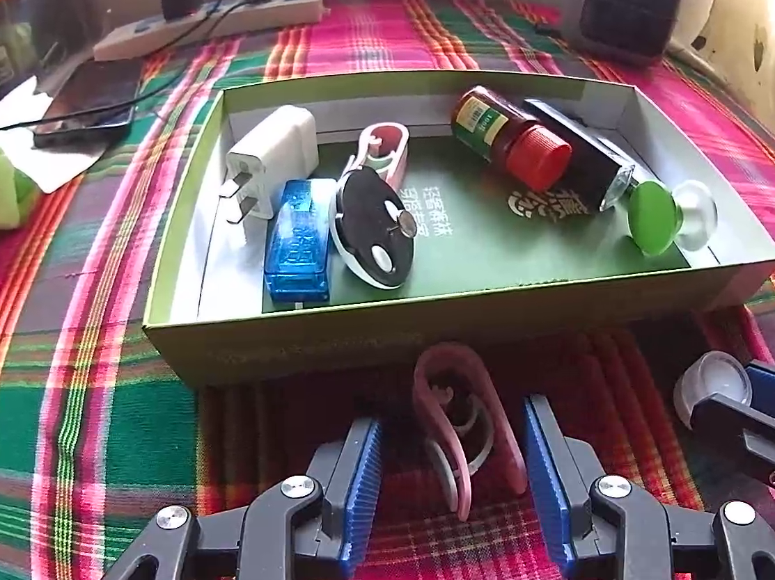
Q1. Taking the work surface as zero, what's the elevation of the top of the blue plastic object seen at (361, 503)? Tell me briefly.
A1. It reaches 4.2 cm.

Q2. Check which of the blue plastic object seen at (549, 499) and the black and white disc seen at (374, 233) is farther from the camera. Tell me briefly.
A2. The black and white disc is the more distant one.

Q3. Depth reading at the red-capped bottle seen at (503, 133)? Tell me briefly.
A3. The camera is 18.4 cm from the red-capped bottle seen at (503, 133).

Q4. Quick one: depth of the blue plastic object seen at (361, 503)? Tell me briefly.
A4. The camera is 8.0 cm from the blue plastic object seen at (361, 503).

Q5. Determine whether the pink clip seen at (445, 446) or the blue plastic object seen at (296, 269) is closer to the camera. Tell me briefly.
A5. The pink clip.

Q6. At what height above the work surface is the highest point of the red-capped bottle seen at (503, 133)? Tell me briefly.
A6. Its top is 3.3 cm up.

